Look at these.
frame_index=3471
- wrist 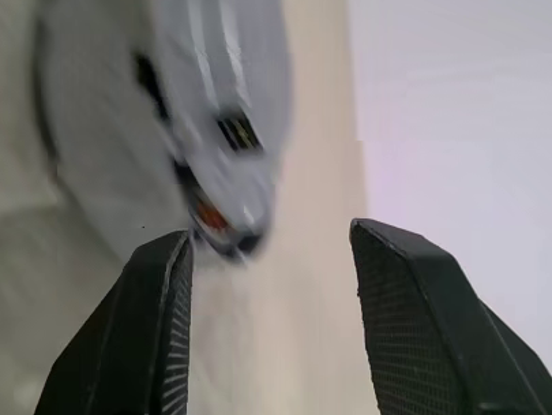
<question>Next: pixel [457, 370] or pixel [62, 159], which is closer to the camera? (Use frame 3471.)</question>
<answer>pixel [457, 370]</answer>
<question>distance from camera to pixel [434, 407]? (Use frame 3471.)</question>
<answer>6.7 centimeters</answer>
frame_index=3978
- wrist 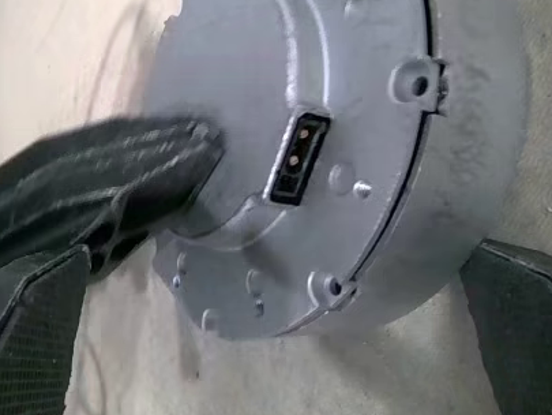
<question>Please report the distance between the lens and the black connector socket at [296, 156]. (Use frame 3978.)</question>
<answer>9.5 centimeters</answer>
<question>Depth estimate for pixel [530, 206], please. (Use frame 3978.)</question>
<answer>9.5 centimeters</answer>
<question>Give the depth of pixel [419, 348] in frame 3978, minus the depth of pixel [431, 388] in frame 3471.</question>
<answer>4.0 centimeters</answer>
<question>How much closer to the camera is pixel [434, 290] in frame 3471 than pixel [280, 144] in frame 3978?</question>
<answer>2.3 centimeters</answer>
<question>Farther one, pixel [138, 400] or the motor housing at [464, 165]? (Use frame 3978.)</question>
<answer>pixel [138, 400]</answer>
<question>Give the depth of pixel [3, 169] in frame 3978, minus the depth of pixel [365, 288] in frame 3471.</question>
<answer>2.6 centimeters</answer>
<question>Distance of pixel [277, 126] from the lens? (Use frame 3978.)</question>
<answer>9.6 centimeters</answer>
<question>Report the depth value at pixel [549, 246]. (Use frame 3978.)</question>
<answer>9.2 centimeters</answer>
